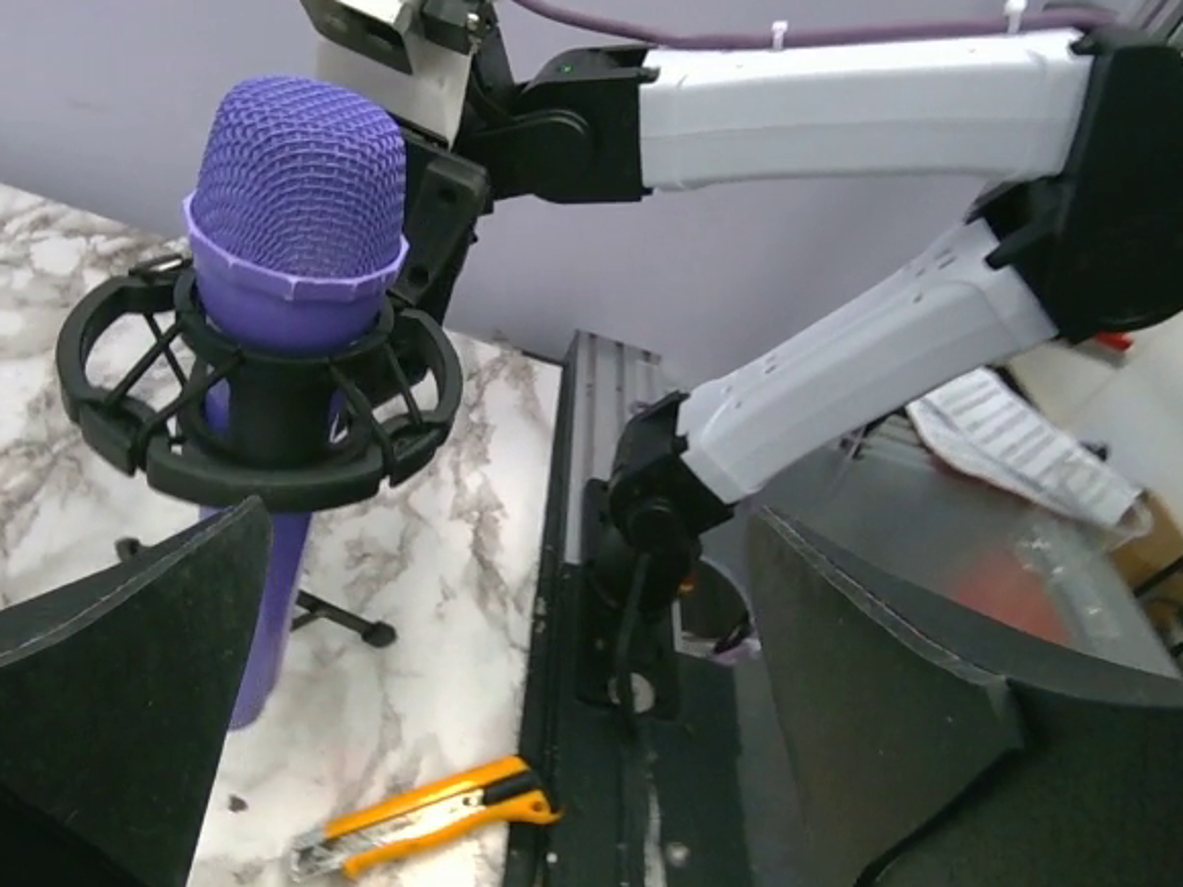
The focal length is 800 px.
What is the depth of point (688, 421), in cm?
47.9
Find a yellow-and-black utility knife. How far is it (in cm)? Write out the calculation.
Location: (419, 820)
Edges: (287, 857), (540, 786)
Span in pixels = √((540 − 287)² + (857 − 786)²) = 263 px
True span ≈ 13.4 cm
Depth = focal length × true span / span in pixels = 800 × 13.4 / 263 = 40.8 cm
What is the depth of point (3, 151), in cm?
72.0
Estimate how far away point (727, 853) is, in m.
0.459
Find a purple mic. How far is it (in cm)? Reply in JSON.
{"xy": [296, 200], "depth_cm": 16.6}
